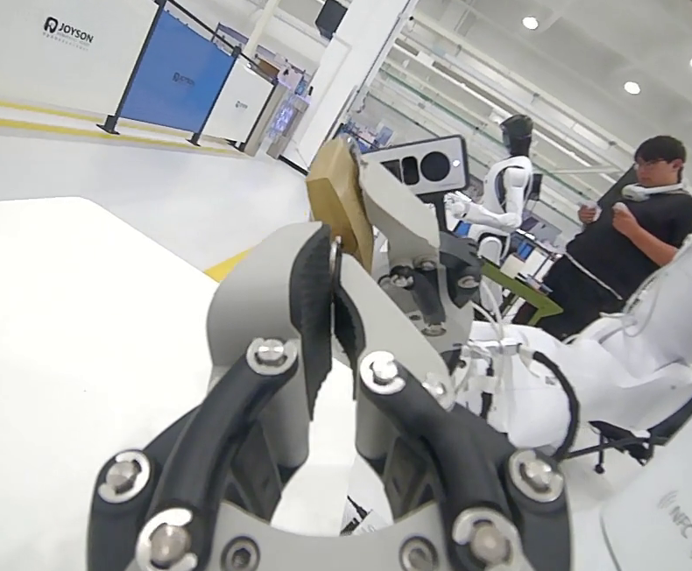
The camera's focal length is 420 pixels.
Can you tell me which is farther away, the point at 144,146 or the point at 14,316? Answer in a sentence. The point at 144,146 is the farther one.
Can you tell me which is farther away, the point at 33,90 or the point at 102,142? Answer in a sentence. The point at 102,142 is the farther one.
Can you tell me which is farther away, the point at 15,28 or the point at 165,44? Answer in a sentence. The point at 165,44 is the farther one.
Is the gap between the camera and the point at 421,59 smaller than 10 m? yes
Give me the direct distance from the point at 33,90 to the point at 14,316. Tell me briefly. roughly 2.87 m
